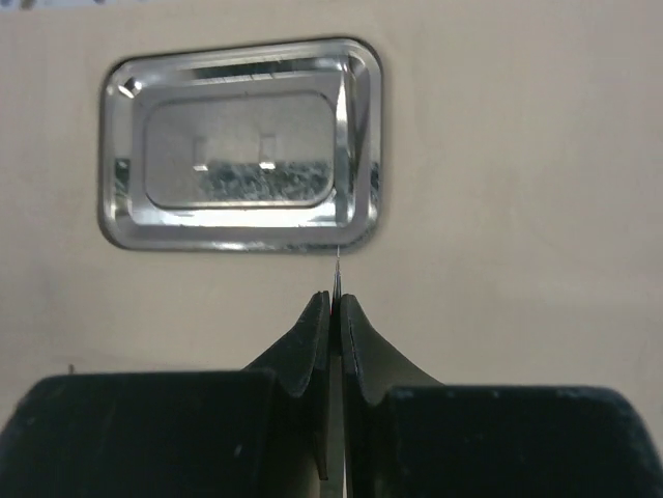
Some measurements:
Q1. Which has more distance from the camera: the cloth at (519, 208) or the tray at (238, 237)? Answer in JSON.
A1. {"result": "tray"}

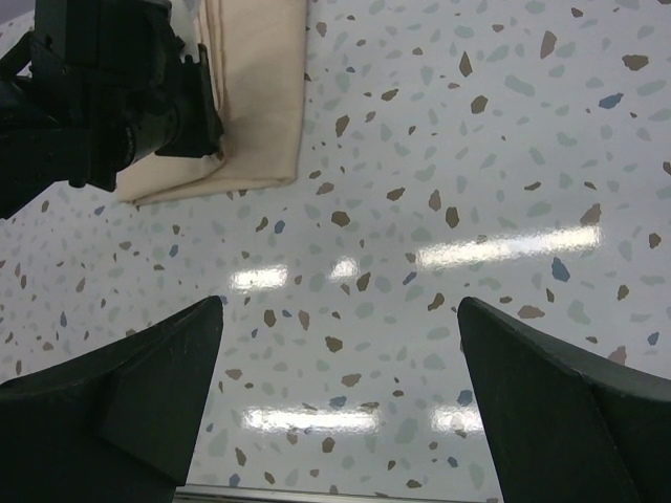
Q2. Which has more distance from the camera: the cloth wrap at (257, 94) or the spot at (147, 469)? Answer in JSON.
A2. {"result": "cloth wrap at (257, 94)"}

